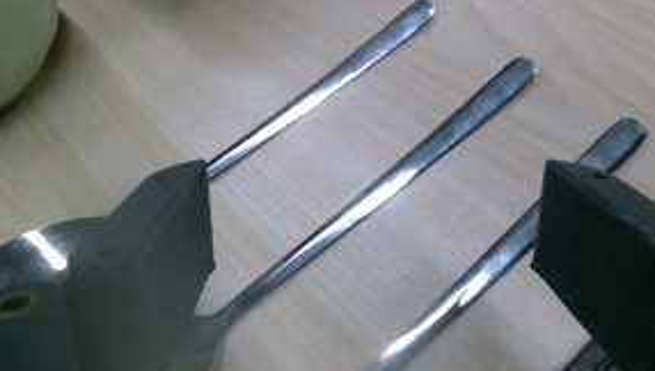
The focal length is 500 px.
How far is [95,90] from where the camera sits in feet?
0.64

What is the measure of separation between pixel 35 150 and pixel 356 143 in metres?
0.12

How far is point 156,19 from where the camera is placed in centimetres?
21.0

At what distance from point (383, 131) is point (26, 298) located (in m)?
0.12

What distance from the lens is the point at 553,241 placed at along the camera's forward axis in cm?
9.2

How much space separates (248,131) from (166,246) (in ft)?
0.32

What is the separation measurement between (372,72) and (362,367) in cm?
10.1

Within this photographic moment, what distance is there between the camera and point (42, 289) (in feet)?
0.23

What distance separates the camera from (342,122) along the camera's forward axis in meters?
0.17

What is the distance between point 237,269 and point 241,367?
0.03 m

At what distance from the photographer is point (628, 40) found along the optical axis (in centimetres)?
17.2

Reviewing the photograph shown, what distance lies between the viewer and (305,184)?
0.16 meters

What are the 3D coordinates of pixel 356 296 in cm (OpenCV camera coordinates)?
(0.8, 3.2, 14.5)

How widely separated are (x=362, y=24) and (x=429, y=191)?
0.251 ft

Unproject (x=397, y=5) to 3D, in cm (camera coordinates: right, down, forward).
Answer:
(2.8, -7.2, 19.4)

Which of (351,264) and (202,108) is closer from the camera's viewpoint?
(351,264)

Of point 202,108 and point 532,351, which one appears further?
point 202,108

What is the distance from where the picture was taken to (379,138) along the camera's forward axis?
168 millimetres

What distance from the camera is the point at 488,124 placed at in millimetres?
164

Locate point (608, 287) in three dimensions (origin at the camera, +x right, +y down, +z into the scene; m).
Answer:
(0.044, 0.016, 0.078)

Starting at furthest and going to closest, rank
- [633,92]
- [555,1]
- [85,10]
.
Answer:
[85,10] → [555,1] → [633,92]

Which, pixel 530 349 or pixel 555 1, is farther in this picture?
pixel 555 1

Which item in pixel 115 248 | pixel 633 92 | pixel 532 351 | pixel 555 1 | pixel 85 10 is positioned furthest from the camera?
pixel 85 10
